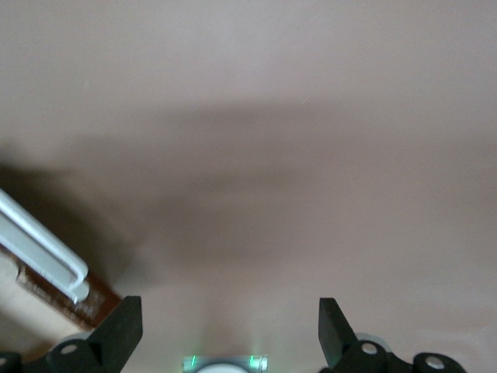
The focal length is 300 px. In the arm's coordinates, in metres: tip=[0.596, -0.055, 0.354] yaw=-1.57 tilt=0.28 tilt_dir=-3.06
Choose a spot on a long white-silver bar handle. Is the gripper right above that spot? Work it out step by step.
Long white-silver bar handle: at (25, 236)
Where the gripper would land: (236, 128)
Error right in the image ≈ -0.252 m
Error up in the image ≈ -0.084 m
Image right, in the arm's axes = (cos(yaw), sin(yaw)) = (cos(-1.57), sin(-1.57)) = (0.001, -1.000)
Image up, in the arm's axes = (-sin(yaw), cos(yaw)) = (1.000, 0.001)
Move = error right × image right + error up × image up = -0.252 × (0.001, -1.000) + (-0.084) × (1.000, 0.001) = (-0.084, 0.252) m
New position = tip + move = (0.596, -0.055) + (-0.084, 0.252) = (0.512, 0.197) m
Distance to move = √((-0.084)² + 0.252²) = 0.266 m
Lined up (within 0.02 m)? 0.266 ≥ 0.02, so no
